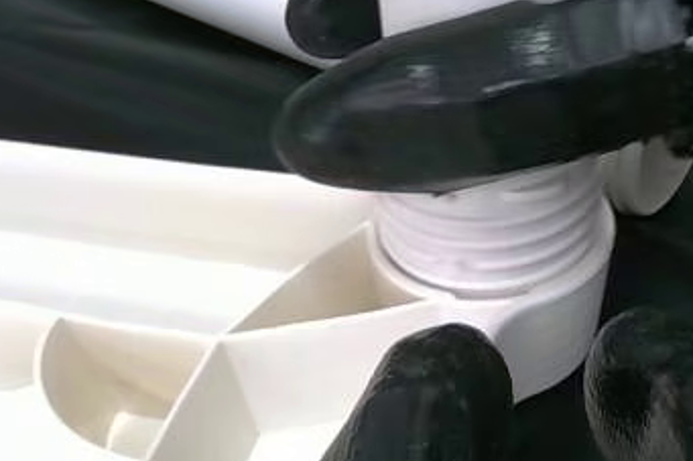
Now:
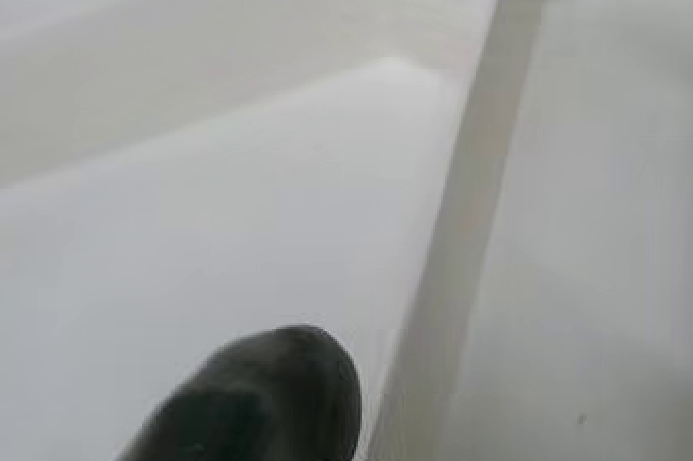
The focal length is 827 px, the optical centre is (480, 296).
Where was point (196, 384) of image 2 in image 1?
on the gripper
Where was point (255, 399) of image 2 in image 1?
on the gripper
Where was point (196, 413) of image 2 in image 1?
on the gripper
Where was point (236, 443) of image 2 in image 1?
on the gripper
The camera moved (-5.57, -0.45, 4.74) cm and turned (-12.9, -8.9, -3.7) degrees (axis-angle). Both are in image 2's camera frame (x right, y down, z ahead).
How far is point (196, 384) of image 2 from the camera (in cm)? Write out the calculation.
In image 1: it moves with the camera, so can't triangulate
Depth ≈ 7.8 cm
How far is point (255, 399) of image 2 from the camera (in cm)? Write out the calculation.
In image 1: it moves with the camera, so can't triangulate
Depth ≈ 7.6 cm
